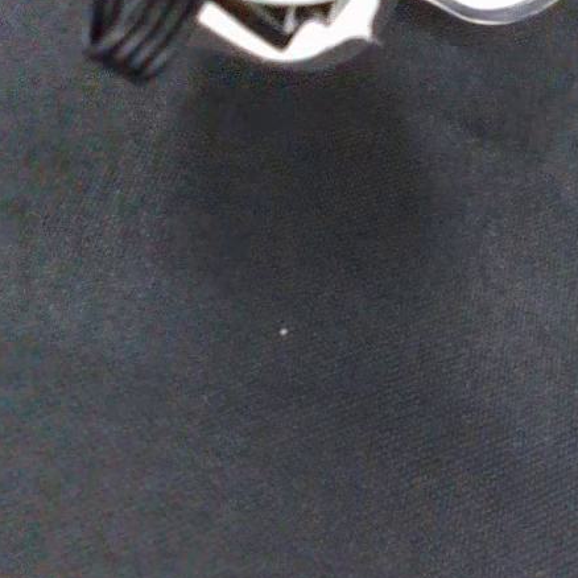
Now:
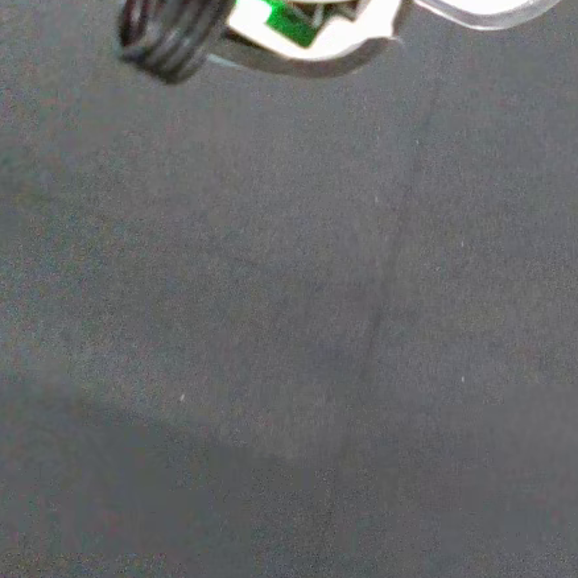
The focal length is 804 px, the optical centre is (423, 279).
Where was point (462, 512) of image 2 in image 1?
out of view
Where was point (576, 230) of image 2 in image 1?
out of view
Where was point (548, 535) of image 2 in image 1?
out of view
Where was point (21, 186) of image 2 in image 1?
out of view
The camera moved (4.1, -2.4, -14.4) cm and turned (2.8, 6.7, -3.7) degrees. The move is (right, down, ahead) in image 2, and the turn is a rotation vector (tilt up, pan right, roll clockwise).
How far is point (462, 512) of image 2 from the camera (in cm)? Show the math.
Same point in image 1: out of view, so can't triangulate
Depth ≈ 26.6 cm
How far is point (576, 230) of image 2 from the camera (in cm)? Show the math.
Same point in image 1: out of view, so can't triangulate
Depth ≈ 33.7 cm
